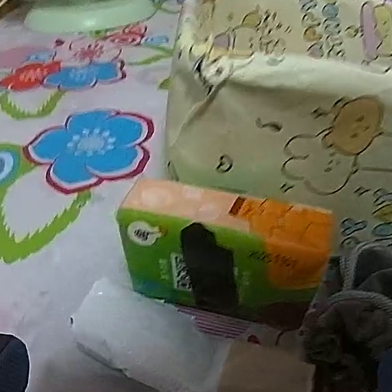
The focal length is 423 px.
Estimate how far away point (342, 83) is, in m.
0.125
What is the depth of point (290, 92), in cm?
12.8
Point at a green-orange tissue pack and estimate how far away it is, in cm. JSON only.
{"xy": [225, 240], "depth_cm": 13.4}
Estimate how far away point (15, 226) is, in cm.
20.5
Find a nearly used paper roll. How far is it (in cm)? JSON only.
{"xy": [190, 363], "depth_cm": 13.8}
